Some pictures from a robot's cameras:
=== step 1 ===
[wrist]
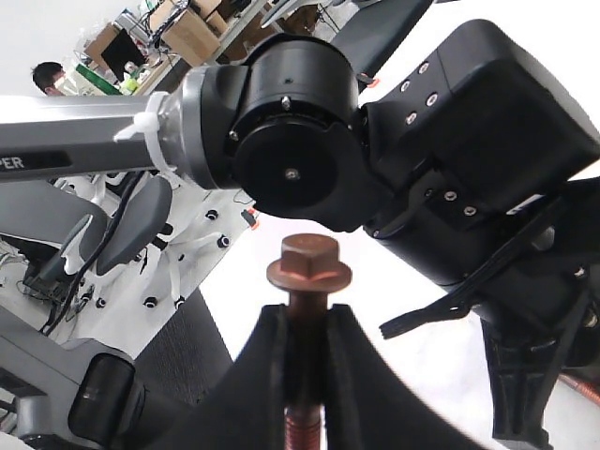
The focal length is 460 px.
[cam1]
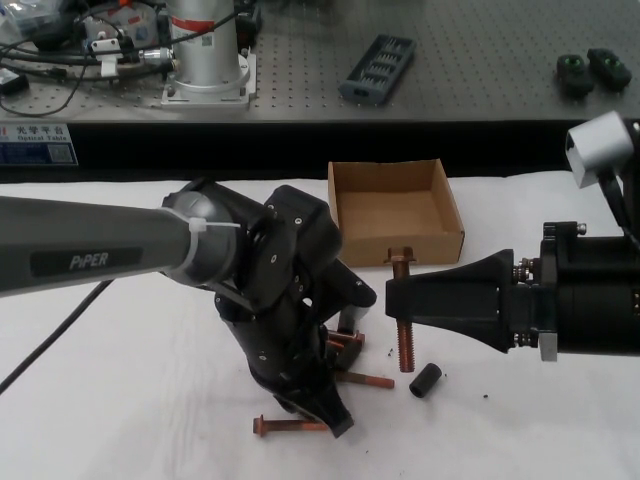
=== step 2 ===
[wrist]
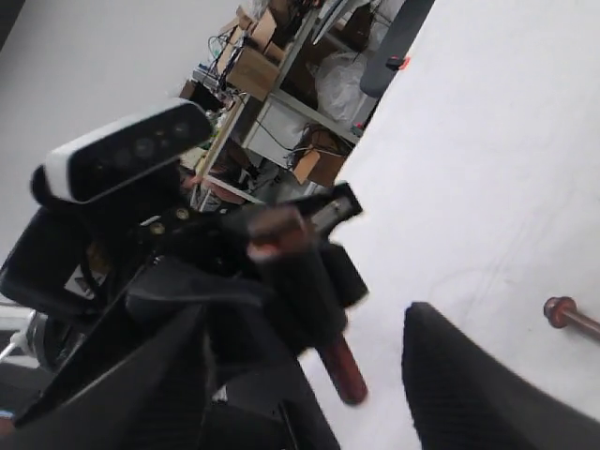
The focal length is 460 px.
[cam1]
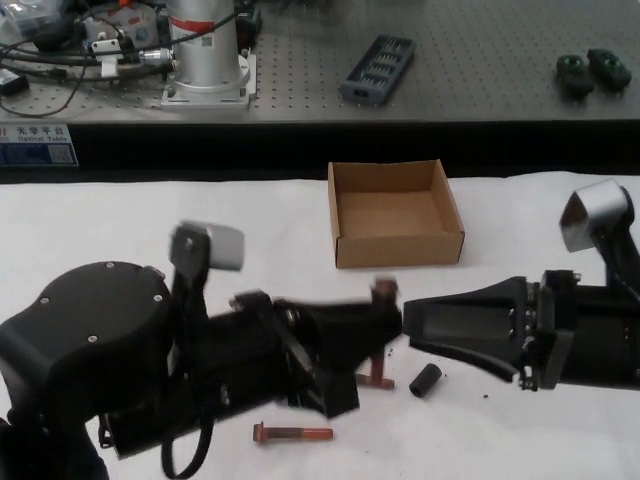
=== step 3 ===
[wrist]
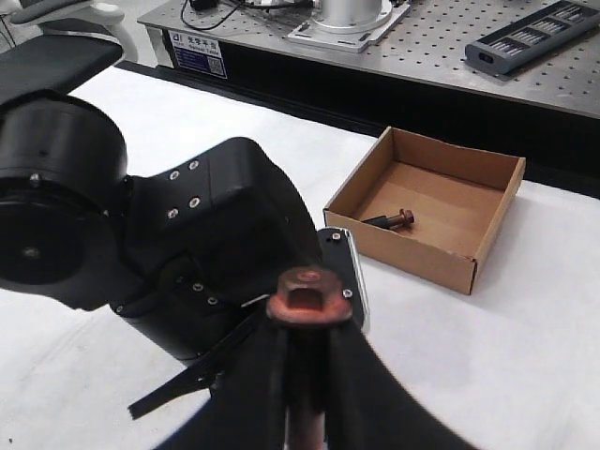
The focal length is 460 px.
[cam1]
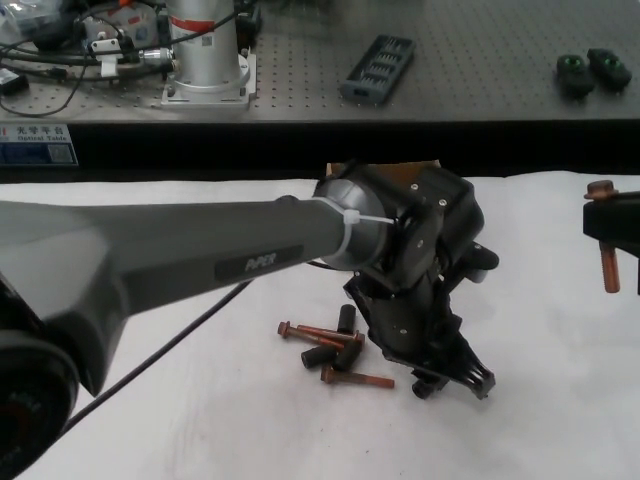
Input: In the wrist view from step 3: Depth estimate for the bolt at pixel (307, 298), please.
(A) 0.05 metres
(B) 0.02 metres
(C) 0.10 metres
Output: C
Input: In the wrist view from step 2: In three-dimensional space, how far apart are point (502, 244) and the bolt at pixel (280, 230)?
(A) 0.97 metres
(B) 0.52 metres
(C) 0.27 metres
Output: C
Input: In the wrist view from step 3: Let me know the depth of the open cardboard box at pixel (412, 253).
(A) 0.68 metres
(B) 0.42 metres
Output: B
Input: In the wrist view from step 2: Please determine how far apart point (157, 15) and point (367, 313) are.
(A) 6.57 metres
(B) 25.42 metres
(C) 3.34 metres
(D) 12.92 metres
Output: C
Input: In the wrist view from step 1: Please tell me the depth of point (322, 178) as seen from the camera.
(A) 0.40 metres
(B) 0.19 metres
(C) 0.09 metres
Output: B
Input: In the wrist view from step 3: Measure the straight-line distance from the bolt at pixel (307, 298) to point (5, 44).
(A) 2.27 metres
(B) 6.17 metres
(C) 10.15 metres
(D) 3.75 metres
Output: A
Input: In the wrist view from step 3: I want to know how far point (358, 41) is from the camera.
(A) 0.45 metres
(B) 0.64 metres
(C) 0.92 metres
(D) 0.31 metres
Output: B
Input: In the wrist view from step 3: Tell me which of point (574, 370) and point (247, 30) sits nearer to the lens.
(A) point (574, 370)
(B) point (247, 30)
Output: A
